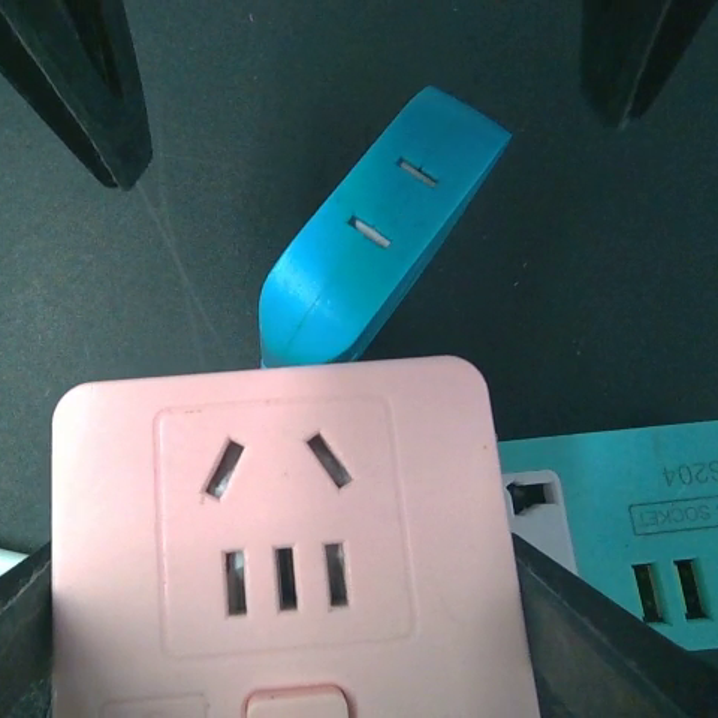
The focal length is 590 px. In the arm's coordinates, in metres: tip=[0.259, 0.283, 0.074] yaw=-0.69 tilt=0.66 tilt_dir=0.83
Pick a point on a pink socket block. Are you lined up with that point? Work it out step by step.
Pink socket block: at (284, 545)
Where the gripper would land, going straight down: (290, 564)
Error right in the image ≈ -0.002 m
Error up in the image ≈ 0.005 m
Image right, in the arm's axes = (cos(yaw), sin(yaw)) = (cos(-0.69), sin(-0.69)) = (0.771, -0.637)
Image up, in the arm's axes = (-sin(yaw), cos(yaw)) = (0.637, 0.771)
Move = error right × image right + error up × image up = -0.002 × (0.771, -0.637) + 0.005 × (0.637, 0.771) = (0.002, 0.005) m
Goal = tip + move = (0.259, 0.283) + (0.002, 0.005) = (0.261, 0.288) m
Length of the move = √(0.002² + 0.005²) = 0.005 m
Lined up (within 0.02 m)? 0.005 < 0.02, so yes
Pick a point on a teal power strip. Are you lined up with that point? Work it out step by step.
Teal power strip: at (663, 497)
Where the gripper would land, going straight down: (290, 564)
Error right in the image ≈ 0.087 m
Error up in the image ≈ 0.009 m
Image right, in the arm's axes = (cos(yaw), sin(yaw)) = (cos(-0.69), sin(-0.69)) = (0.771, -0.637)
Image up, in the arm's axes = (-sin(yaw), cos(yaw)) = (0.637, 0.771)
Move = error right × image right + error up × image up = 0.087 × (0.771, -0.637) + 0.009 × (0.637, 0.771) = (0.073, -0.048) m
Goal = tip + move = (0.259, 0.283) + (0.073, -0.048) = (0.332, 0.235) m
Length of the move = √(0.073² + (-0.048)²) = 0.087 m
Lined up (within 0.02 m)? 0.087 ≥ 0.02, so no
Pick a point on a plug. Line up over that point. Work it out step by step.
Plug: at (350, 265)
Where the gripper would land, going straight down: (290, 564)
Error right in the image ≈ 0.008 m
Error up in the image ≈ 0.044 m
Image right, in the arm's axes = (cos(yaw), sin(yaw)) = (cos(-0.69), sin(-0.69)) = (0.771, -0.637)
Image up, in the arm's axes = (-sin(yaw), cos(yaw)) = (0.637, 0.771)
Move = error right × image right + error up × image up = 0.008 × (0.771, -0.637) + 0.044 × (0.637, 0.771) = (0.034, 0.029) m
Goal = tip + move = (0.259, 0.283) + (0.034, 0.029) = (0.293, 0.312) m
Length of the move = √(0.034² + 0.029²) = 0.045 m
Lined up to begin with (within 0.02 m)? 0.045 ≥ 0.02, so no
